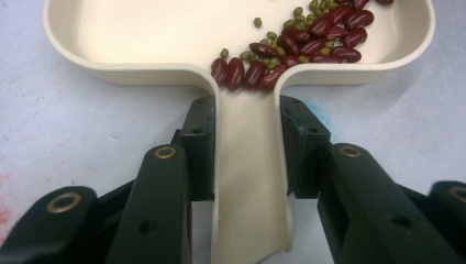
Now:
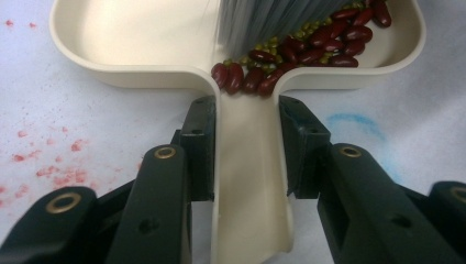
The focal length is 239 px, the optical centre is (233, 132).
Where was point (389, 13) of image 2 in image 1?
out of view
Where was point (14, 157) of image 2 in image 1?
out of view
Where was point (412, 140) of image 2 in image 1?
[359, 118]
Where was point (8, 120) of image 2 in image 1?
out of view
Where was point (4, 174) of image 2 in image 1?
out of view
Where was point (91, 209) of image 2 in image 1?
on the gripper
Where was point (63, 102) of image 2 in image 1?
out of view
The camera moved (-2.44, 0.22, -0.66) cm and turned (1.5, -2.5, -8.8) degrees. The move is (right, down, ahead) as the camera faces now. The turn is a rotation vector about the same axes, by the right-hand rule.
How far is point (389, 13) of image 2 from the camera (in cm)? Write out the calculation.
In image 1: out of view, so can't triangulate
Depth by eye ≈ 12.3 cm
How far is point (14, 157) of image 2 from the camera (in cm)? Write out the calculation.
In image 1: out of view, so can't triangulate
Depth by eye ≈ 10.9 cm
